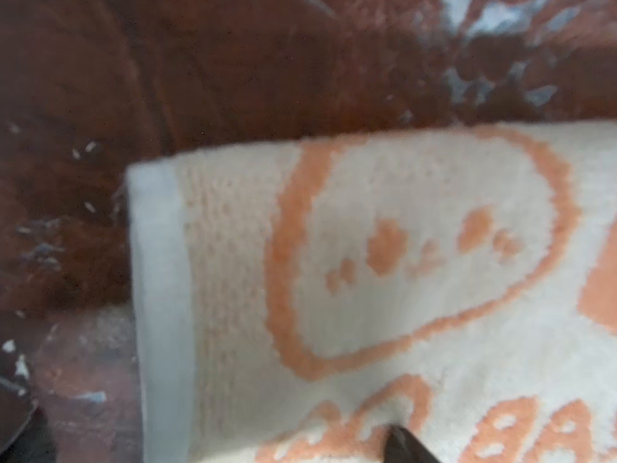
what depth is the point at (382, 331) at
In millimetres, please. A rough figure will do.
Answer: 86 millimetres.
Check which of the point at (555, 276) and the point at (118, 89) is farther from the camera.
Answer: The point at (555, 276).
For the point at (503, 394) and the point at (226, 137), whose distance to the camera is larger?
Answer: The point at (503, 394).
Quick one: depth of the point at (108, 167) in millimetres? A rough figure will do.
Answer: 68 millimetres.
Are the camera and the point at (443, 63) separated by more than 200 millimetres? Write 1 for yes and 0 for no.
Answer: 0
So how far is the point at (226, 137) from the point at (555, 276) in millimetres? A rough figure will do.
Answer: 67 millimetres.
